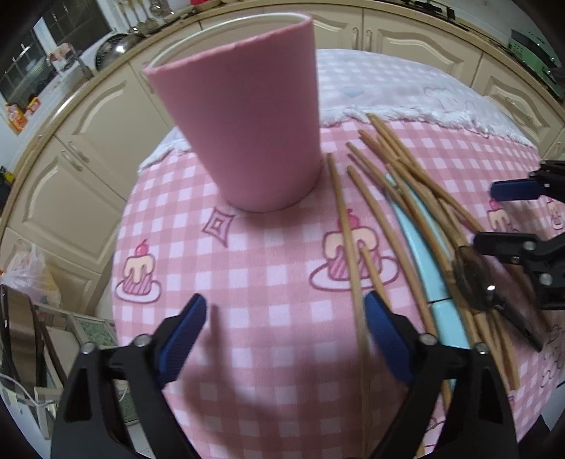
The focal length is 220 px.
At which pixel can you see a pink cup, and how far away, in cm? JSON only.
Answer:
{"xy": [247, 117], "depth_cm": 7.6}

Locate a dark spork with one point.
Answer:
(474, 278)

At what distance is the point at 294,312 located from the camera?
11.8 centimetres

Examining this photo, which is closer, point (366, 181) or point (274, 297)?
point (274, 297)

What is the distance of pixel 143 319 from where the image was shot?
4.97 inches

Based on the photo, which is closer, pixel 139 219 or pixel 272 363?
pixel 272 363

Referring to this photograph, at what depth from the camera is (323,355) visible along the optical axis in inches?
4.19

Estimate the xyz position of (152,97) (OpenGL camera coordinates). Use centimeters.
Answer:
(-61.9, 64.9, -72.4)

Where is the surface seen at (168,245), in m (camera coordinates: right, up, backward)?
(-0.087, -0.007, -0.147)

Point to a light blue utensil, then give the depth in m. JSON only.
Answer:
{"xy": [420, 247], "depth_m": 0.118}

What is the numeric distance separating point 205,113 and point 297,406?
0.151 metres

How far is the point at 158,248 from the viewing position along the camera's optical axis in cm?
14.7

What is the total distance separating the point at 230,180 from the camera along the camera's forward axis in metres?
0.117

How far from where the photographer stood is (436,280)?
107mm

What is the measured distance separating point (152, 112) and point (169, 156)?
92.8cm

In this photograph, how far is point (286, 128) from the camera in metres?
0.090

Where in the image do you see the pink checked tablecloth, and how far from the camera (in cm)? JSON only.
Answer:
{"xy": [254, 268], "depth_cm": 13.2}

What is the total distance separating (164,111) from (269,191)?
3.585 ft

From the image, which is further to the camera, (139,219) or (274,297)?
(139,219)

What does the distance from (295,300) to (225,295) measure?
4.3 cm

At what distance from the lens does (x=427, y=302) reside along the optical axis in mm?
106
